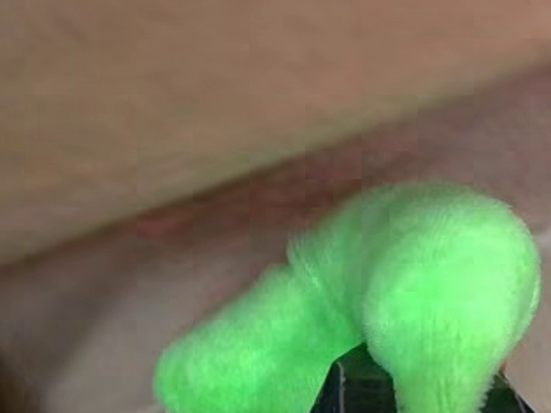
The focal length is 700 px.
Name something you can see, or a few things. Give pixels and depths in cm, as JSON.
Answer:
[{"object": "bright green plush toy", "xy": [418, 282], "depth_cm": 7.6}]

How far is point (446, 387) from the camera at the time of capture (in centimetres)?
7.0

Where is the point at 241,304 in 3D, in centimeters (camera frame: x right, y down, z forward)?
(-0.6, 1.8, 12.6)

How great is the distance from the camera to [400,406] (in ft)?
0.23

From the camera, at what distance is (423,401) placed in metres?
0.07

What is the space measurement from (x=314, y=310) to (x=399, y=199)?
1.09 inches

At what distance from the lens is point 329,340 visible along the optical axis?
109mm

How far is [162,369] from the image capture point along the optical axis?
0.413 feet

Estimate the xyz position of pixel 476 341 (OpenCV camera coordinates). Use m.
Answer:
(0.022, 0.015, 0.072)

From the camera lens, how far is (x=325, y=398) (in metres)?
0.07

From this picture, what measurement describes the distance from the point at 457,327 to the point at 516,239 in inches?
0.62

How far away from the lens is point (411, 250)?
80 mm

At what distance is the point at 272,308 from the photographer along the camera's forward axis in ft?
0.38
